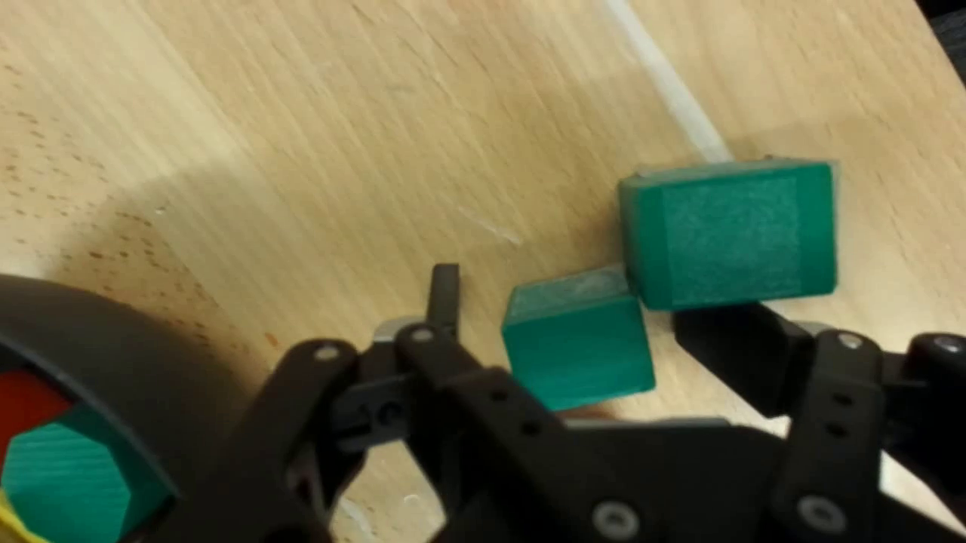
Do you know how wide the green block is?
0.032 m.
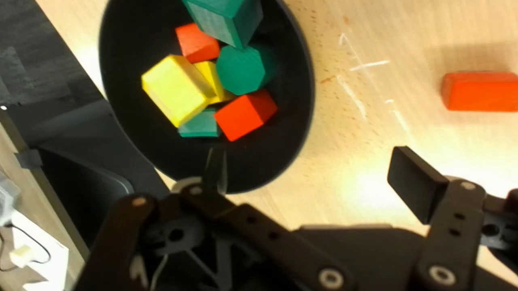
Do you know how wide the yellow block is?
0.041 m.
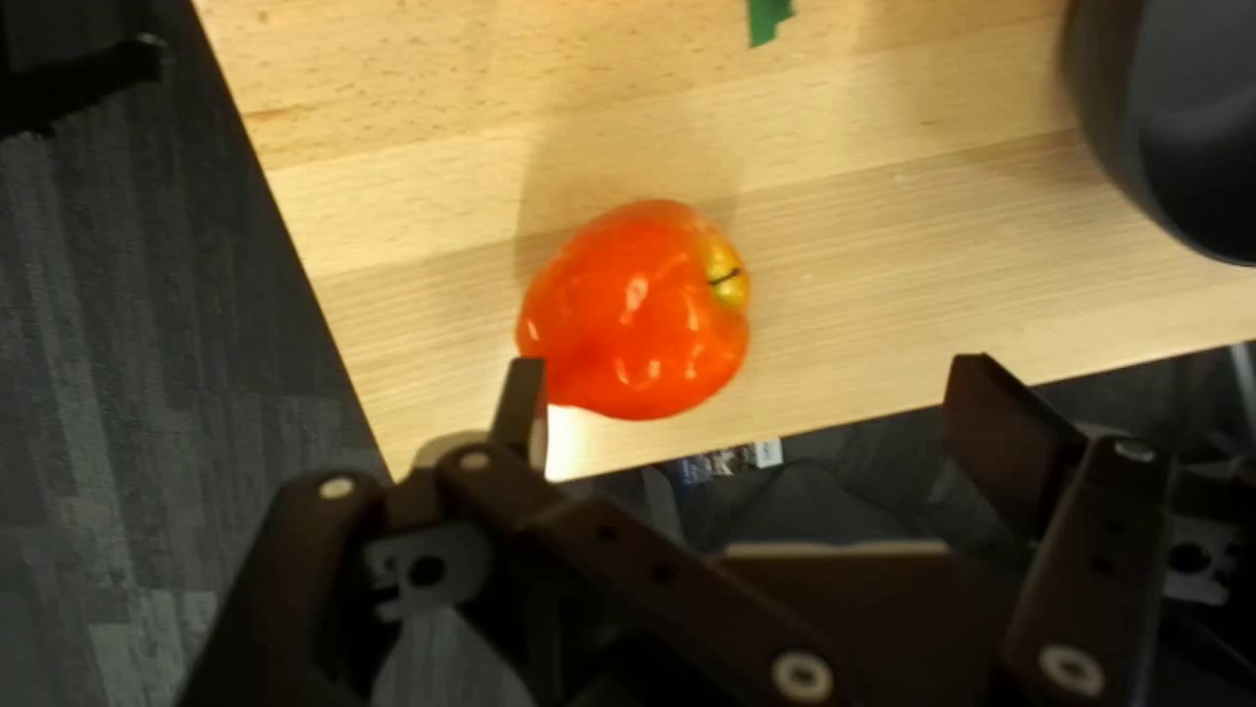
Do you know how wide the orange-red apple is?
0.078 m.
